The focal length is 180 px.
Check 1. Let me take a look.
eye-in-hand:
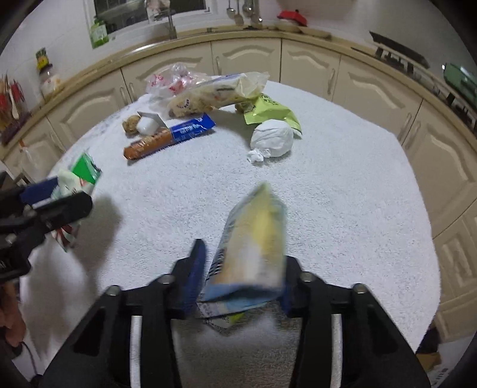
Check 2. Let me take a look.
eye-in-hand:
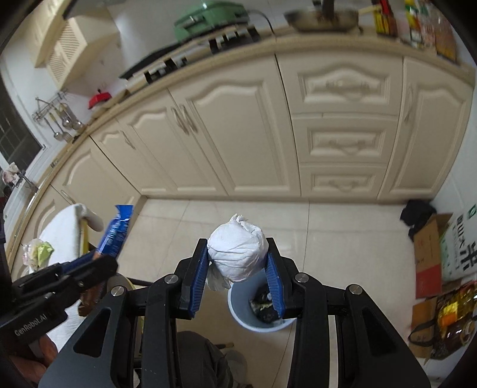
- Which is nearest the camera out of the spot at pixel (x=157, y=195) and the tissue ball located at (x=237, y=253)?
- the tissue ball located at (x=237, y=253)
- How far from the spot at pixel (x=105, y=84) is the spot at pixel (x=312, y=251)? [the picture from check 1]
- approx. 87 centimetres
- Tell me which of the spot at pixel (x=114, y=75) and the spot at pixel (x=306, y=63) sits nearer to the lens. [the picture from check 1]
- the spot at pixel (x=114, y=75)
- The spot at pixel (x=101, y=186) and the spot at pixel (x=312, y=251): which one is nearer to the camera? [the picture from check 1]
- the spot at pixel (x=312, y=251)
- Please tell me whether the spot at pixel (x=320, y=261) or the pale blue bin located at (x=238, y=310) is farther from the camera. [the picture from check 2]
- the spot at pixel (x=320, y=261)
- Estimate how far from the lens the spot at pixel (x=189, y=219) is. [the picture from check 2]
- approx. 108 centimetres
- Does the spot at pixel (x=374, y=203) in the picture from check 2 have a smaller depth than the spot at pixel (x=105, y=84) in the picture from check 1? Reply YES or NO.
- NO
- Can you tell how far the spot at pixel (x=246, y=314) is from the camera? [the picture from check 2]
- approx. 54 centimetres
